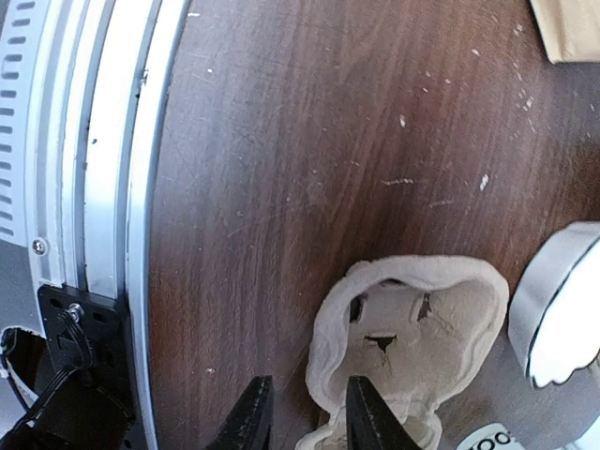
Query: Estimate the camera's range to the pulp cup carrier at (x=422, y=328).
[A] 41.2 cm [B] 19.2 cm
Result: [B] 19.2 cm
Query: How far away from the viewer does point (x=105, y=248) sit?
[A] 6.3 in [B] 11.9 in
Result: [A] 6.3 in
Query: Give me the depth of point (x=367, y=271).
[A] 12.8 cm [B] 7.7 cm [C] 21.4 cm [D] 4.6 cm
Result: [A] 12.8 cm
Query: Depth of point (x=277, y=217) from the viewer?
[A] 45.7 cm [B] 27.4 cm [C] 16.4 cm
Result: [C] 16.4 cm
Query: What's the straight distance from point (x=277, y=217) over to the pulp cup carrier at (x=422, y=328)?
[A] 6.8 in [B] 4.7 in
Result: [B] 4.7 in
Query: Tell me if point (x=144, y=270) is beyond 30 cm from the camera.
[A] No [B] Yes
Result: [A] No
